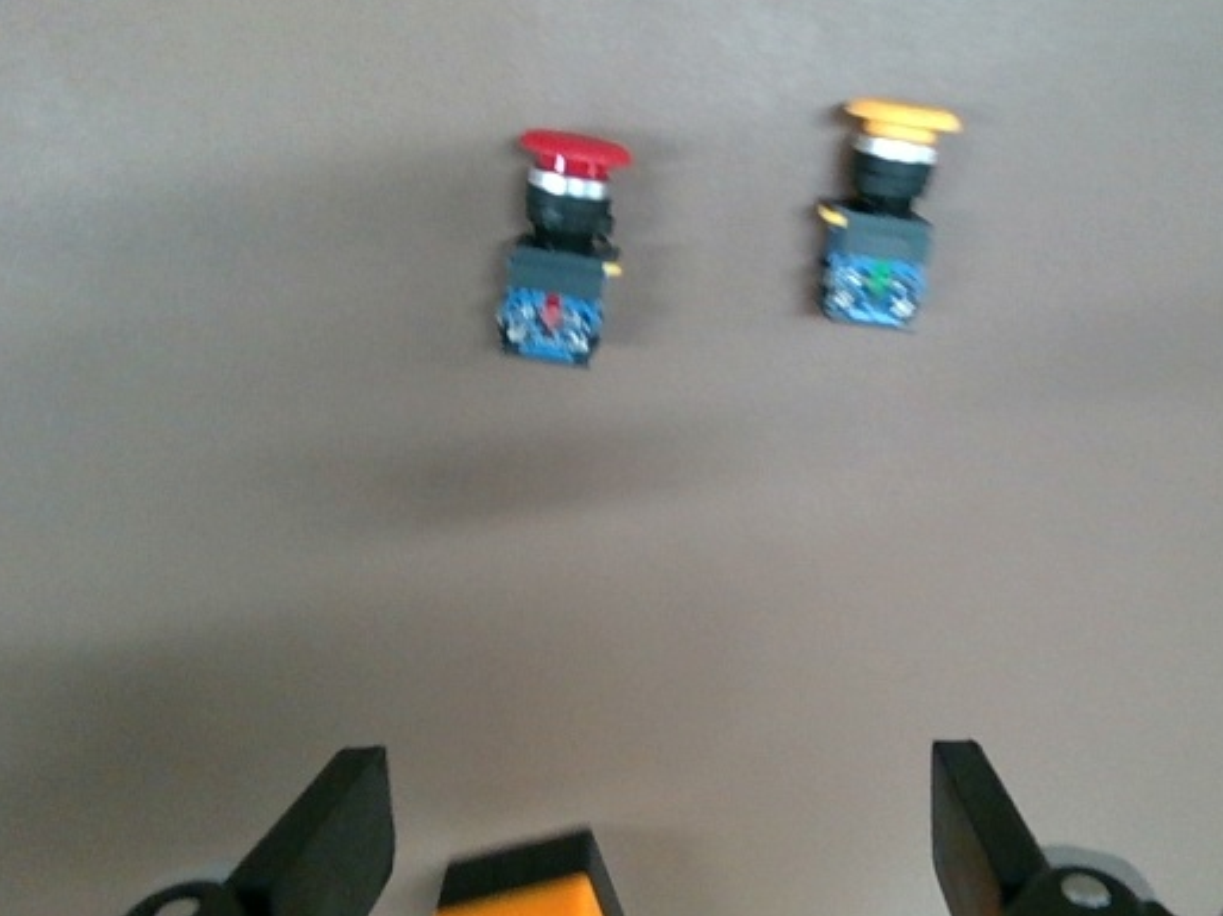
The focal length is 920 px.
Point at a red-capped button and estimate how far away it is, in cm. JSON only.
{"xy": [565, 153], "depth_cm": 30.3}
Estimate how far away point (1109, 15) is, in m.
0.329
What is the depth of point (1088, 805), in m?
0.447
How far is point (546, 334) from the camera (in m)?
0.325
